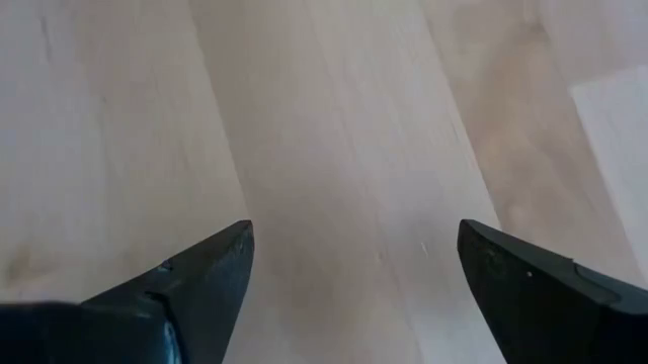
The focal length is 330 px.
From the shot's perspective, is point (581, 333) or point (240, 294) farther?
point (240, 294)

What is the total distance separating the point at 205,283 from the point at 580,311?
0.077 meters

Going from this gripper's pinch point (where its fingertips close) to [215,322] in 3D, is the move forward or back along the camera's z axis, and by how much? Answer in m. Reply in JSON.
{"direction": "back", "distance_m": 0.029}

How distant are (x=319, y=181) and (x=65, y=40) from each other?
116mm

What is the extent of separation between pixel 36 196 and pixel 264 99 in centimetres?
9.3

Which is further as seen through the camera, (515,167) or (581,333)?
(515,167)

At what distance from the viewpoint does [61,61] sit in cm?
12.9

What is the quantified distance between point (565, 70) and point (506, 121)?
0.034 metres

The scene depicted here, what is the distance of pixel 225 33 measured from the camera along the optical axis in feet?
0.431

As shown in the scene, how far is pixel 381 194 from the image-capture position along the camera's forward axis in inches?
4.95

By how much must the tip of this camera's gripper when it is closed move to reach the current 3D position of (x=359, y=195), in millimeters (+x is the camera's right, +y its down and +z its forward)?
(3, -13, 16)

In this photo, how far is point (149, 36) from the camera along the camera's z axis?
131 mm

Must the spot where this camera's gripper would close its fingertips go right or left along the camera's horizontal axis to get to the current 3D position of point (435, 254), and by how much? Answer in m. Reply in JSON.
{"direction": "right", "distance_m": 0.032}

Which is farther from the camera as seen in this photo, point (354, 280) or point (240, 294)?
point (354, 280)

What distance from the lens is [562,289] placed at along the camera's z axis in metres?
0.065

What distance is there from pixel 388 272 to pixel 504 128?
73mm

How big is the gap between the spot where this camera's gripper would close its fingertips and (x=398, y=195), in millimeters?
28

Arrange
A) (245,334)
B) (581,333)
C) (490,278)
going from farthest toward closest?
(245,334), (490,278), (581,333)

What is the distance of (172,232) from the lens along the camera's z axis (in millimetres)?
123

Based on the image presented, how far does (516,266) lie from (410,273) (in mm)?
48

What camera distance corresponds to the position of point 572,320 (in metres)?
0.063

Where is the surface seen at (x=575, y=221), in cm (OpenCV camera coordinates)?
(9.7, 1.6, 12.6)

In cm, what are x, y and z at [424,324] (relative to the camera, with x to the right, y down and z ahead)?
(3.7, 5.3, 12.1)

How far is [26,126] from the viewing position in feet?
0.412

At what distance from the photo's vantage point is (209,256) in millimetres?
79

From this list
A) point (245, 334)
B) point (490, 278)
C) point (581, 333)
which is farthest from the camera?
point (245, 334)

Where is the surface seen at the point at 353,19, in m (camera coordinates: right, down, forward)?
(0.012, -0.066, 0.133)
